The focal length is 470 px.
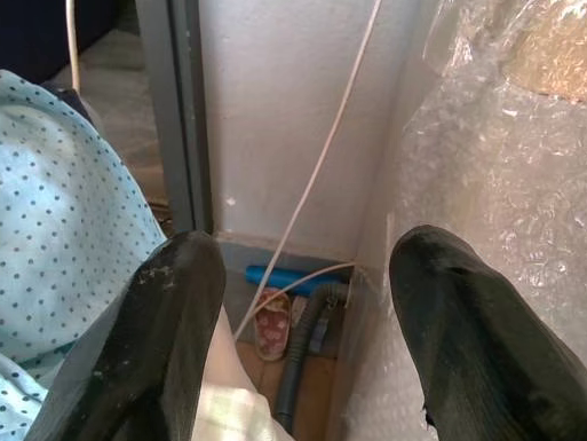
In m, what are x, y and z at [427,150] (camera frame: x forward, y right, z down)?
(0.218, 0.062, -0.032)

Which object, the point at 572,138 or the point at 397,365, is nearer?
the point at 572,138

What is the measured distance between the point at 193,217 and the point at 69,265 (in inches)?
27.23

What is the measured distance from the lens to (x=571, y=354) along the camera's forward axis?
0.213ft

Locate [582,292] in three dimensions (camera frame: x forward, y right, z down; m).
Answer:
(0.194, 0.120, 0.030)

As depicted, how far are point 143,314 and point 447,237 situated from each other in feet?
0.20

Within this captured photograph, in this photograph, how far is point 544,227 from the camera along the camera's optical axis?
0.18 meters

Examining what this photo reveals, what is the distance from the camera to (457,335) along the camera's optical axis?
7.2 centimetres

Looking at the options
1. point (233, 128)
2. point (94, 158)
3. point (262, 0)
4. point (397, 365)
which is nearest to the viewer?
point (94, 158)

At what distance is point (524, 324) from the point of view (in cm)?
6.7

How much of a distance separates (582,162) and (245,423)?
0.18 m

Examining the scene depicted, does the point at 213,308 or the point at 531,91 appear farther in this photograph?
the point at 531,91

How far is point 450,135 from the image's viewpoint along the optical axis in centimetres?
20.0

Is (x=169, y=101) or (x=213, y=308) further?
(x=169, y=101)

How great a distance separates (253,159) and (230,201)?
102mm

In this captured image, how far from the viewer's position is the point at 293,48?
697 millimetres

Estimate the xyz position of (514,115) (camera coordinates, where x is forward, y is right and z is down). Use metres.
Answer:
(0.169, 0.079, -0.038)

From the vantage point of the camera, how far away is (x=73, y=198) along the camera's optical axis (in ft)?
0.61

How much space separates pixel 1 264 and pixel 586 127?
20.9 cm

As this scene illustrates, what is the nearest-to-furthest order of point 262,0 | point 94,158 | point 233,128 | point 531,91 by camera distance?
point 531,91
point 94,158
point 262,0
point 233,128

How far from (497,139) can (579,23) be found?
0.05 meters

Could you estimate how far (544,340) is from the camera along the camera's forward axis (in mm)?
65

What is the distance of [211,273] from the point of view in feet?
0.32
